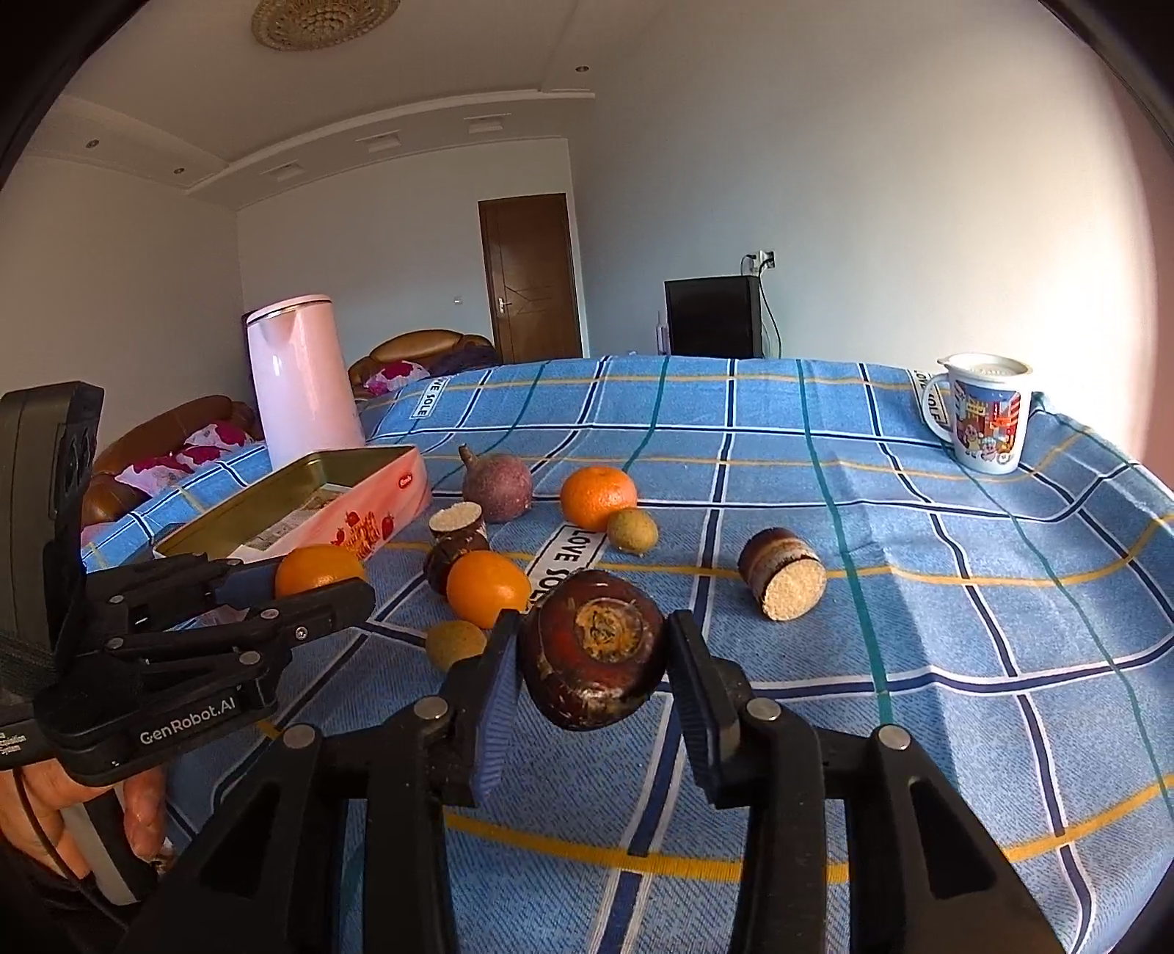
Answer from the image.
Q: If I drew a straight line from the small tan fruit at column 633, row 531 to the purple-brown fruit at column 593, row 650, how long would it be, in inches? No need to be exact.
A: 6 inches
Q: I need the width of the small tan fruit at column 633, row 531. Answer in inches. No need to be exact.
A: 1 inch
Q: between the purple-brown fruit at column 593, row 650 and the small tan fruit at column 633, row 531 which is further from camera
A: The small tan fruit
